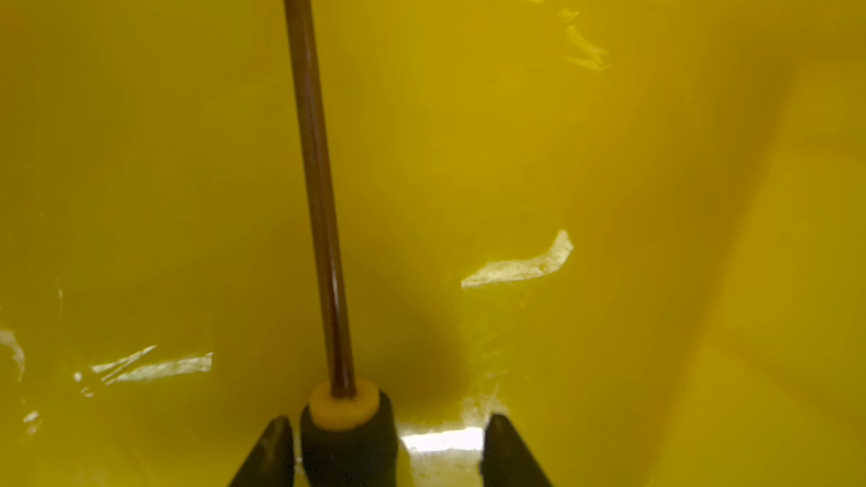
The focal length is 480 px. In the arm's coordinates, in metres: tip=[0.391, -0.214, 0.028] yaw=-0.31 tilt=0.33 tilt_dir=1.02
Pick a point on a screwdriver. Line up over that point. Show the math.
Screwdriver: pixel (310, 120)
Where the gripper would land: (397, 449)
Error right in the image ≈ -0.015 m
Error up in the image ≈ 0.062 m
Image right, in the arm's axes = (cos(yaw), sin(yaw)) = (cos(-0.31), sin(-0.31)) = (0.952, -0.305)
Image up, in the arm's axes = (-sin(yaw), cos(yaw)) = (0.305, 0.952)
Move = error right × image right + error up × image up = -0.015 × (0.952, -0.305) + 0.062 × (0.305, 0.952) = (0.005, 0.064) m
Target = tip + move = (0.391, -0.214) + (0.005, 0.064) = (0.396, -0.150) m
Distance to move = √(0.005² + 0.064²) = 0.064 m
Lined up before the move (within 0.02 m)? 0.064 ≥ 0.02, so no
